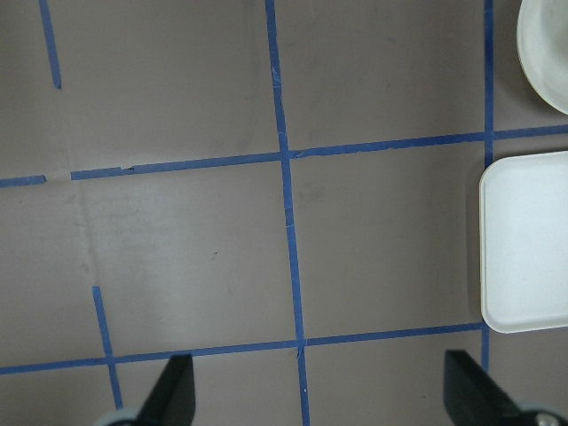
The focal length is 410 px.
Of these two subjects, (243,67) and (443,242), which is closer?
(243,67)

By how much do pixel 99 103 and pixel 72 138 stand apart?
0.052 m

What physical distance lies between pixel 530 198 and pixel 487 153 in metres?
0.076

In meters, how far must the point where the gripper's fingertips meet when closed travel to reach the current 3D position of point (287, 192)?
0.337

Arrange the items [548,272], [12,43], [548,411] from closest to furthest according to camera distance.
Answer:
[12,43]
[548,272]
[548,411]

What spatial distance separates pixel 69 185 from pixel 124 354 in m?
0.224

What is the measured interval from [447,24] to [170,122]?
32.5cm

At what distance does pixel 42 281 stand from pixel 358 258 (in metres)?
0.389

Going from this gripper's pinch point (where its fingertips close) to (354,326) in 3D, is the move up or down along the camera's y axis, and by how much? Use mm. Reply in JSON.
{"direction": "down", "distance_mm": 86}

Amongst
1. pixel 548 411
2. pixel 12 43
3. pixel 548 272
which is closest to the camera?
pixel 12 43

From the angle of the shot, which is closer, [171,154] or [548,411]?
[171,154]

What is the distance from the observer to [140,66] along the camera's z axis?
0.455m

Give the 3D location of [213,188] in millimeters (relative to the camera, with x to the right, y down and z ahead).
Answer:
(-85, -29, 485)

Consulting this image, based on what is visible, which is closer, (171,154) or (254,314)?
(171,154)

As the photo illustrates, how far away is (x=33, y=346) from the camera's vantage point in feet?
1.720

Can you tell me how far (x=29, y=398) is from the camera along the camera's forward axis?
540mm

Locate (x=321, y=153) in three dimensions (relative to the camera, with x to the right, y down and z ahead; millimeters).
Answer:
(42, -69, 478)

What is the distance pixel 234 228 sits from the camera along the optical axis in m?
0.496

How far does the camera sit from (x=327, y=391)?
543 mm

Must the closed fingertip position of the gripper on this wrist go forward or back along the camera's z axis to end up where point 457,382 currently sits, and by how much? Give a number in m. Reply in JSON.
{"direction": "back", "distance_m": 0.026}

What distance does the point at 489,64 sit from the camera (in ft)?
1.509

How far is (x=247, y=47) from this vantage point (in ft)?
1.486

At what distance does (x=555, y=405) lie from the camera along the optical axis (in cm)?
55.2

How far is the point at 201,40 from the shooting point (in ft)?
1.479

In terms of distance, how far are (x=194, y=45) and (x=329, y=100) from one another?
0.160m

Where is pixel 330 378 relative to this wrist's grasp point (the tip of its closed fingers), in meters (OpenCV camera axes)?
(0.047, 0.158, 0.379)

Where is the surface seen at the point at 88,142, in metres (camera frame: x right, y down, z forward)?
(-0.226, -0.081, 0.471)
